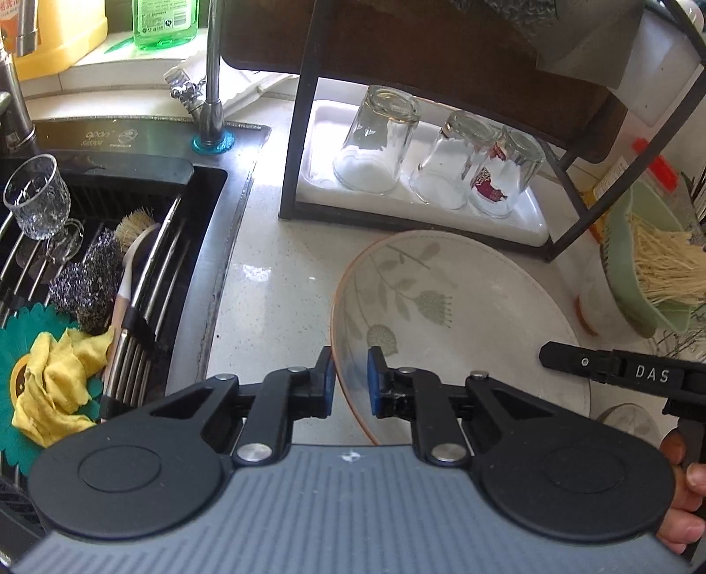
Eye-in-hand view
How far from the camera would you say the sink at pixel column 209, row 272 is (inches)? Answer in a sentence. In this image, the depth of the sink at pixel column 209, row 272 is roughly 8.7 in.
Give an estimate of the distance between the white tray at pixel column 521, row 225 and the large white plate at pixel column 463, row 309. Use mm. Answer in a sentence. The distance from the white tray at pixel column 521, row 225 to the large white plate at pixel column 463, row 309 is 156 mm.
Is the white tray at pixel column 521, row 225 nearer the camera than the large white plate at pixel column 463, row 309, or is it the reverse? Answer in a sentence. In this photo, of the white tray at pixel column 521, row 225 and the large white plate at pixel column 463, row 309, the one closer to the camera is the large white plate.
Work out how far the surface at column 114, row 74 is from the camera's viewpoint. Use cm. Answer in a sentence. The surface at column 114, row 74 lies at roughly 28.4 cm from the camera.
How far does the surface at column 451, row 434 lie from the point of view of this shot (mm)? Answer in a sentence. The surface at column 451, row 434 sits 65 mm from the camera.
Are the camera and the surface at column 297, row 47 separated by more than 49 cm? No.
